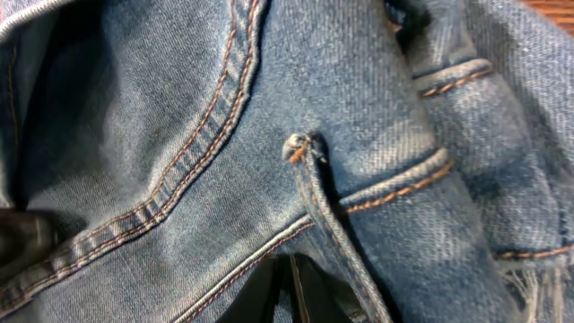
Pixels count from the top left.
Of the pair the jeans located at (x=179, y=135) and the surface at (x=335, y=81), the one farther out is the jeans located at (x=179, y=135).
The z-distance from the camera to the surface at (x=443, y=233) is 78 millimeters.
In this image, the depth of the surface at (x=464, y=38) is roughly 88 millimeters.
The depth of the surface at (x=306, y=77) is 88 millimeters.
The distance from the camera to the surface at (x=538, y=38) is 86 millimeters.
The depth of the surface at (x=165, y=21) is 118 millimeters.
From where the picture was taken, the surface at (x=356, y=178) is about 85 millimeters away.
